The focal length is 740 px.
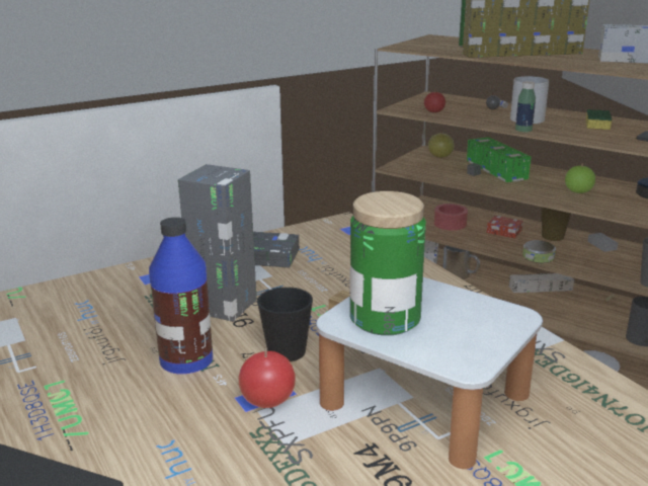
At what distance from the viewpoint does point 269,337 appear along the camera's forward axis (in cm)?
93.6

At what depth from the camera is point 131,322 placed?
1045 millimetres

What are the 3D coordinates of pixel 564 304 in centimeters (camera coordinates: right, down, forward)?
(69.7, 17.8, 215.1)

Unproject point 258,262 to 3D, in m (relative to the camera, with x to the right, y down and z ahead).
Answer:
(-0.106, 0.032, 1.205)

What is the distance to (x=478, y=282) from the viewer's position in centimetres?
227.8

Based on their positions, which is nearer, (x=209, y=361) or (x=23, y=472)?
(x=23, y=472)

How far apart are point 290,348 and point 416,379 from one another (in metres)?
0.162

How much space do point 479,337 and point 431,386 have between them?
130 millimetres

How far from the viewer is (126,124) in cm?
145.1

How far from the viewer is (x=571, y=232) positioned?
86.18 inches

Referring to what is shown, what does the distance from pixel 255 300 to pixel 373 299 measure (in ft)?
1.160

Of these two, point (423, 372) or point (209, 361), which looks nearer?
point (423, 372)

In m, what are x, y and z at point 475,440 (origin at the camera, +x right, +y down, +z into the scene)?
(0.154, 0.201, 0.754)

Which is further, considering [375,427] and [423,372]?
[375,427]

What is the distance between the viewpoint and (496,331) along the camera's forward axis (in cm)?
80.7

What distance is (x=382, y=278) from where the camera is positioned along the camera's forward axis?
0.767m

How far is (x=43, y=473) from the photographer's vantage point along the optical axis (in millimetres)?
747

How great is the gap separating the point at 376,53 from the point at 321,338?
1.377m

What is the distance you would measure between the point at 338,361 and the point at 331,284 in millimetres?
324

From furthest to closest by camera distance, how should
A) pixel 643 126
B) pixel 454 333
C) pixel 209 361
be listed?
pixel 643 126
pixel 209 361
pixel 454 333

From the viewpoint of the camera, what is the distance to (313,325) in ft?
3.389

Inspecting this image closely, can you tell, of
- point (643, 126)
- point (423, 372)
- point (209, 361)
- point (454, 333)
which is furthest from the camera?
point (643, 126)

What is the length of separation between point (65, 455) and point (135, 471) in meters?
0.085
